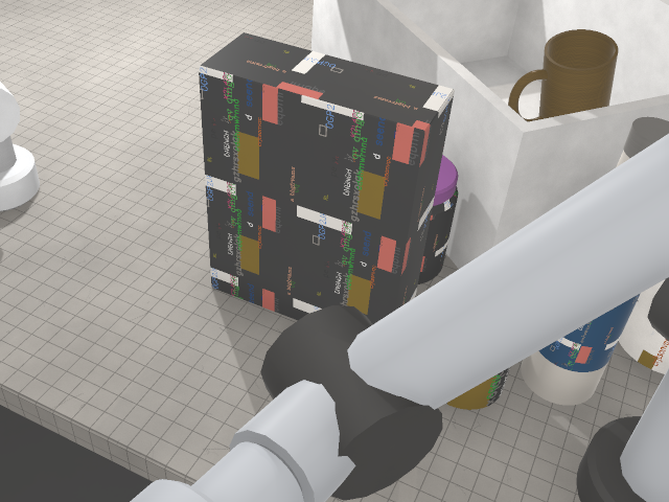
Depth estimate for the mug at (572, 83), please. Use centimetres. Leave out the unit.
71.0
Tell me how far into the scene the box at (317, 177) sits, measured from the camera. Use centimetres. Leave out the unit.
52.7
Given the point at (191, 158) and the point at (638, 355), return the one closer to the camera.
point at (638, 355)
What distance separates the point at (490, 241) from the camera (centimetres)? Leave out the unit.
63.2
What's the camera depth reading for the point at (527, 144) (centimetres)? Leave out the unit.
56.7
